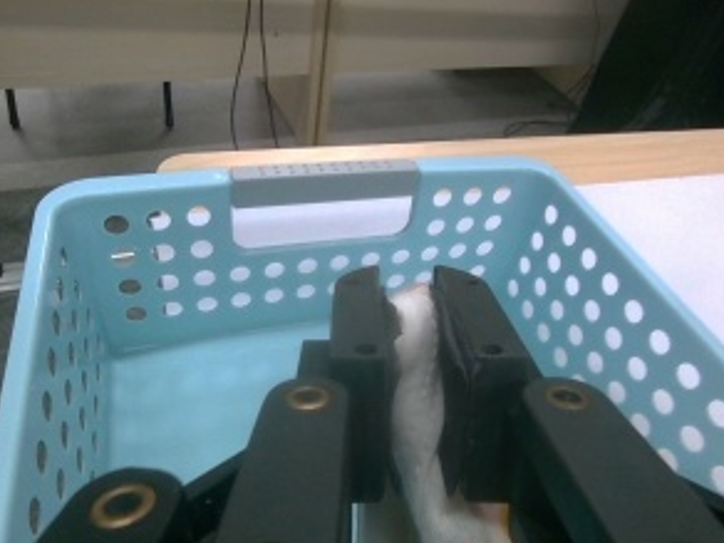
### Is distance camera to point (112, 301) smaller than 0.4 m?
Yes.

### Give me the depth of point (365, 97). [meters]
Approximately 1.872 m.

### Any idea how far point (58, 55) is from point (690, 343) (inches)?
Estimated: 52.8 in.

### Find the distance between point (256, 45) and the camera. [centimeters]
Looks like 129.8 cm.

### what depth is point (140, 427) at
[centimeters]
The camera is 21.3 cm from point (140, 427).

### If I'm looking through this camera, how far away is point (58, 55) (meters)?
Somewhere near 1.162 m.

